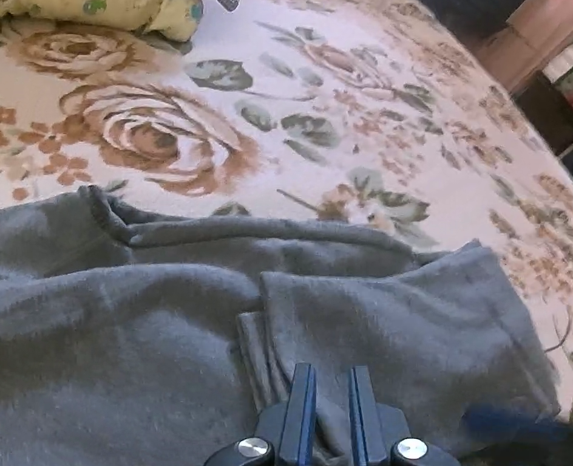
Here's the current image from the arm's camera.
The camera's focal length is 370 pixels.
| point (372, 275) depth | 254 millimeters |
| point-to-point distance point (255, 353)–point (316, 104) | 317 millimeters |
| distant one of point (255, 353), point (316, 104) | Point (316, 104) |
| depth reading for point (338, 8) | 728 millimeters |
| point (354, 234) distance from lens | 259 millimeters |
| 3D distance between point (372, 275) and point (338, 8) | 719 millimeters |
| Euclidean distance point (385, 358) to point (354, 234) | 93 millimeters |
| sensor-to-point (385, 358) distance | 199 millimeters |
